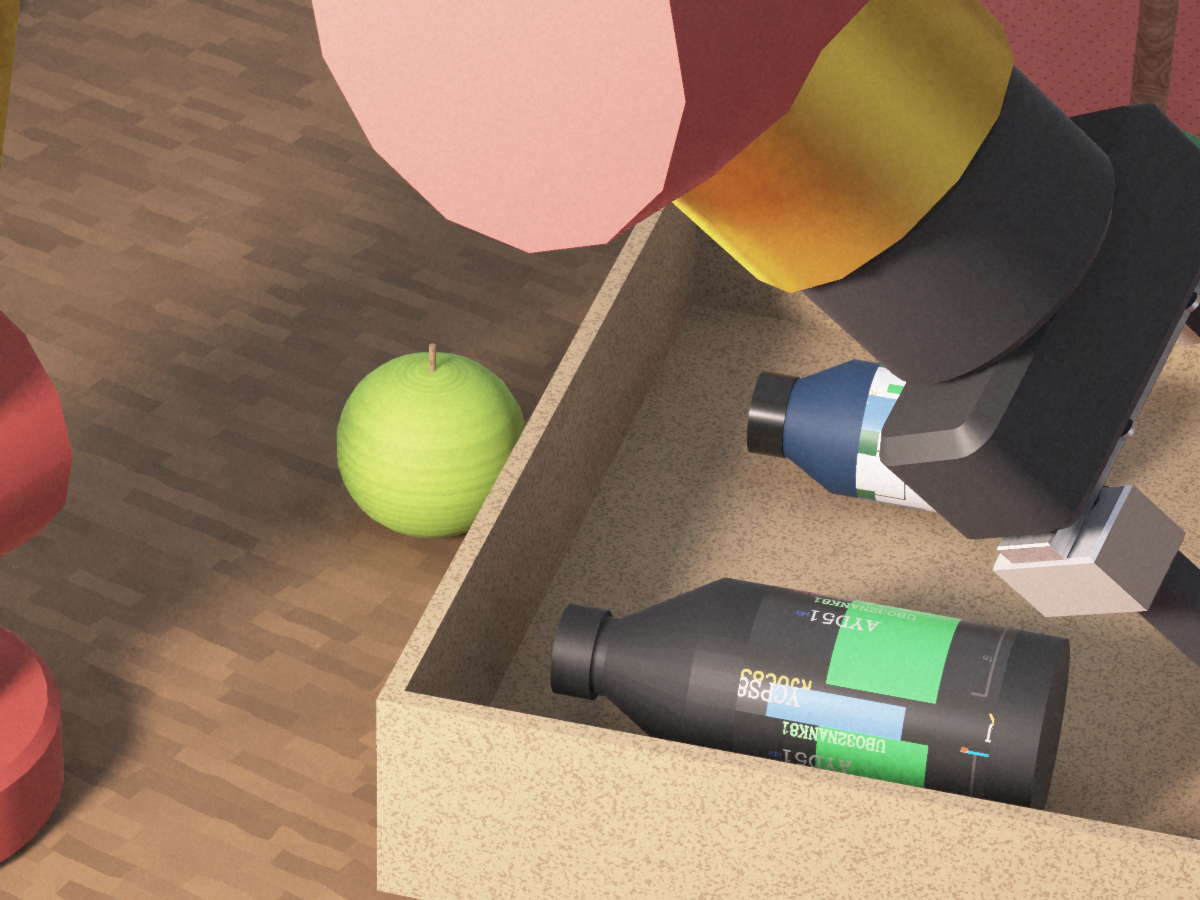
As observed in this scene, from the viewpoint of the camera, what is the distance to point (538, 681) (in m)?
1.442

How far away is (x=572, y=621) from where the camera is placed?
1.391 m

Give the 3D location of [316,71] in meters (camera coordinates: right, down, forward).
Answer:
(-0.120, -0.160, 1.810)

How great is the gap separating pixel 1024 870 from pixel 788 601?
13.9 cm

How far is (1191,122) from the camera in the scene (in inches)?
128.34

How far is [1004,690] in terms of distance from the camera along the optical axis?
1343 mm

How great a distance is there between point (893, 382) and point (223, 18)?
457mm

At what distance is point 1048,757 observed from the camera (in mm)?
1375

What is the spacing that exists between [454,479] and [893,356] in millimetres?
601

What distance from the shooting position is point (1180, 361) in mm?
1606

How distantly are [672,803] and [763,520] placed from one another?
244mm

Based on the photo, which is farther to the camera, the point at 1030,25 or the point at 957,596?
the point at 1030,25

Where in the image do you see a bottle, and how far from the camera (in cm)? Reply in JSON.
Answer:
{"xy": [830, 685], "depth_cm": 135.2}

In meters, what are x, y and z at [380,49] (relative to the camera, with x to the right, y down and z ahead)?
(-0.044, -0.079, 0.848)

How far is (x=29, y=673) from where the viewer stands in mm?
1385

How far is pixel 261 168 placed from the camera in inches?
68.45

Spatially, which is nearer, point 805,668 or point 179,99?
point 805,668

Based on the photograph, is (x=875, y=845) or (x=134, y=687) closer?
(x=875, y=845)
